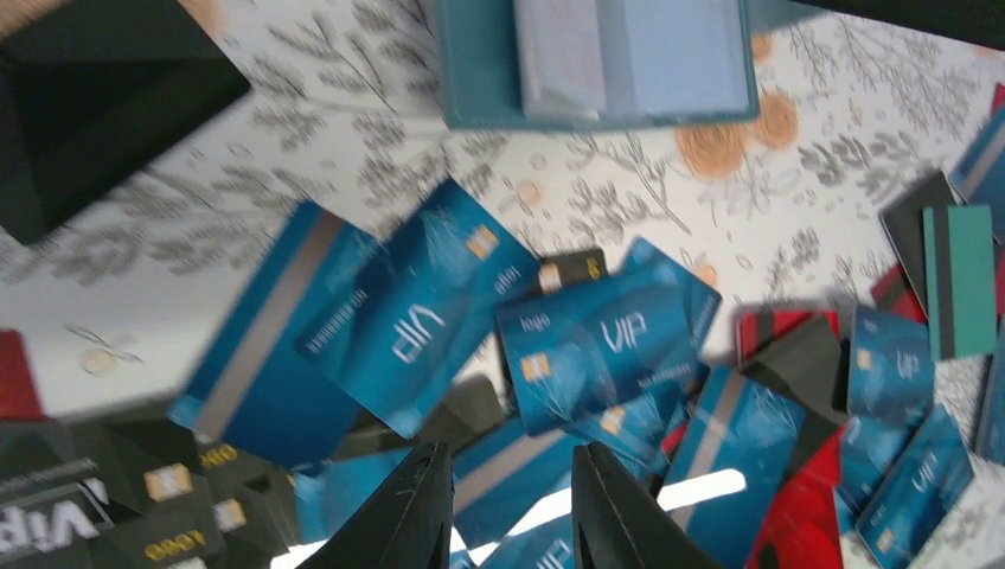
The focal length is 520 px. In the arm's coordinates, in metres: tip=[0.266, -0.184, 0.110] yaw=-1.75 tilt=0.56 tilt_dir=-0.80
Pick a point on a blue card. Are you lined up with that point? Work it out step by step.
Blue card: at (891, 376)
Going straight down, the gripper lands at: (421, 380)
Offset right in the image ≈ 0.236 m
Offset up in the image ≈ -0.014 m
Image right, in the arm's axes = (cos(yaw), sin(yaw)) = (cos(-1.75), sin(-1.75)) = (-0.178, -0.984)
Image up, in the arm's axes = (-sin(yaw), cos(yaw)) = (0.984, -0.178)
Move = offset right * image right + offset up * image up = 0.236 * (-0.178, -0.984) + (-0.014) * (0.984, -0.178) = (-0.056, -0.230) m
Goal = tip + move = (0.266, -0.184) + (-0.056, -0.230) = (0.210, -0.414) m
Length of the move = sqrt((-0.056)^2 + (-0.230)^2) = 0.237 m
Lined up (within 0.02 m)? 0.237 >= 0.02, so no
